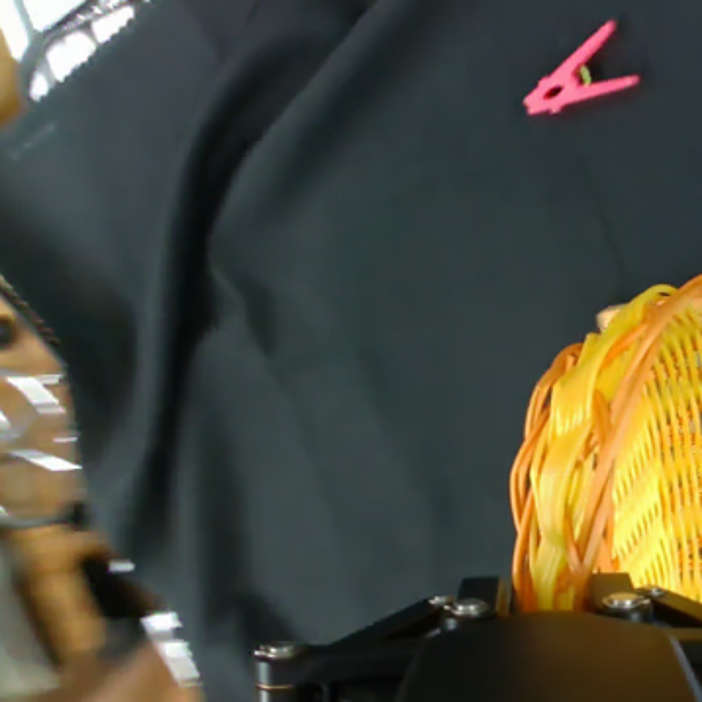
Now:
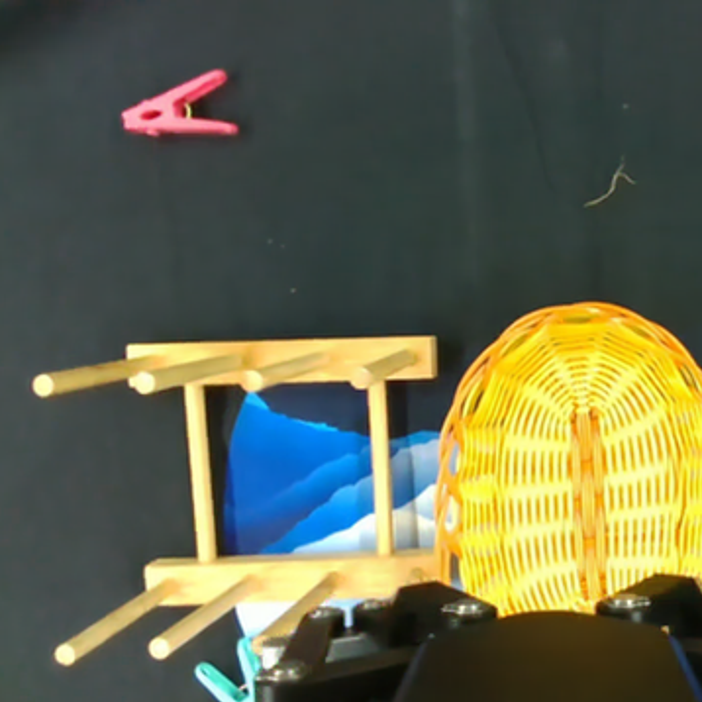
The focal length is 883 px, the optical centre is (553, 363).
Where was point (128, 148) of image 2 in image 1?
[536, 123]
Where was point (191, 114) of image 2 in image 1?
[589, 79]
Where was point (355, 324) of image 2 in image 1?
out of view
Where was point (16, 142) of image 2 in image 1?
[430, 152]
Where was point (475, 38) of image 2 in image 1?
out of view
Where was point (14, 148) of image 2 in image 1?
[430, 158]
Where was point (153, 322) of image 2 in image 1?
[598, 291]
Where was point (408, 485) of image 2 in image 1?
out of view
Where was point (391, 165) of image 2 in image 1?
out of view
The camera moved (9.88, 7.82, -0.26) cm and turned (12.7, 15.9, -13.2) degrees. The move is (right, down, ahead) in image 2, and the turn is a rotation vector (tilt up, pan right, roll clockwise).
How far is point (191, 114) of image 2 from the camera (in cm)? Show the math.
In image 1: (589, 79)
Lens distortion: small
Corrected for the turn = (589, 79) rotated by (-12.7, -15.9, 13.2) degrees = (386, 267)
Parallax in x = 386 - 191 = 195 px
Pixels from centre = 386 - 553 = -167 px
Depth = (focal length * move right - pixels from centre * move ahead) / parallax = (883 * 9.88 - (-167) * (-0.26)) / 195 = (8724.04 - 43.42) / 195 = 8680.62 / 195 = 44.5 cm
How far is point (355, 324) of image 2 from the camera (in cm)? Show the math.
In image 1: out of view, so can't triangulate
Estimated depth ≈ 45.9 cm
